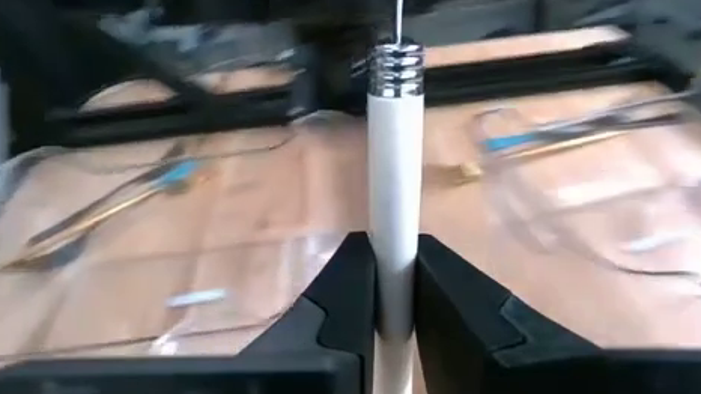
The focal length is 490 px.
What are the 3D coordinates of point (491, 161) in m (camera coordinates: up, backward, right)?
(0.035, -0.472, 0.137)

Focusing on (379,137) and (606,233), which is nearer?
(379,137)

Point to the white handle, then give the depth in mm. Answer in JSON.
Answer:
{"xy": [390, 236], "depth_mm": 92}

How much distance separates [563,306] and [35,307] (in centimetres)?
39.0

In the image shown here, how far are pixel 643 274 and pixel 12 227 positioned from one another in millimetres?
540

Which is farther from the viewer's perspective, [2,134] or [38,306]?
[2,134]

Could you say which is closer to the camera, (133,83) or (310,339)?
(310,339)

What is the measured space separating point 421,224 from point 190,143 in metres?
0.296

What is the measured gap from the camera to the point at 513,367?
0.054m

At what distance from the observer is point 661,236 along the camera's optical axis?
0.372 metres

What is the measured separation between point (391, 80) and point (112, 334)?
342mm

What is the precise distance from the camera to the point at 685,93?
0.514 metres

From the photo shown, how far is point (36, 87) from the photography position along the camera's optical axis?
1.745 ft

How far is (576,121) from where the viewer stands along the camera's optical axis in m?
0.514

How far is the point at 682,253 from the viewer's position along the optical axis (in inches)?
14.06

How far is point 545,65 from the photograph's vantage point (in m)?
0.605

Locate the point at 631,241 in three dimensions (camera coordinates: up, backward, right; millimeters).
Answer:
(-33, -371, 214)

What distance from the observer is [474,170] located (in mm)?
460
